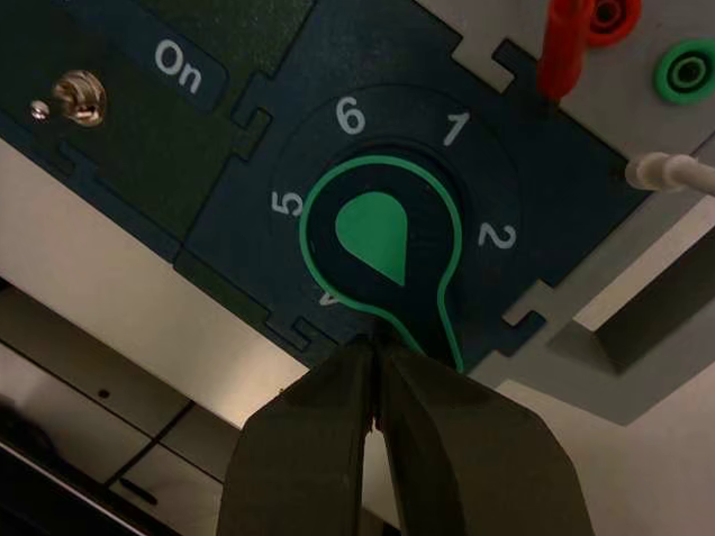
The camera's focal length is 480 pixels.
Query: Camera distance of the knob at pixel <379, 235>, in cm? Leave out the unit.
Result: 12.0
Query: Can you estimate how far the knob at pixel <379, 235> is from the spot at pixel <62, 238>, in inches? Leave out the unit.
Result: 9.4
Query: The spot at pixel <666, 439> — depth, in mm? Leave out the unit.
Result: 240
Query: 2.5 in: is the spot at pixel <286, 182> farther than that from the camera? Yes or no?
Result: Yes.
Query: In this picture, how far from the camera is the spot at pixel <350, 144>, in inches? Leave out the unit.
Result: 5.3
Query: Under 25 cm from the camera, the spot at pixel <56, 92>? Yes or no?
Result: Yes.
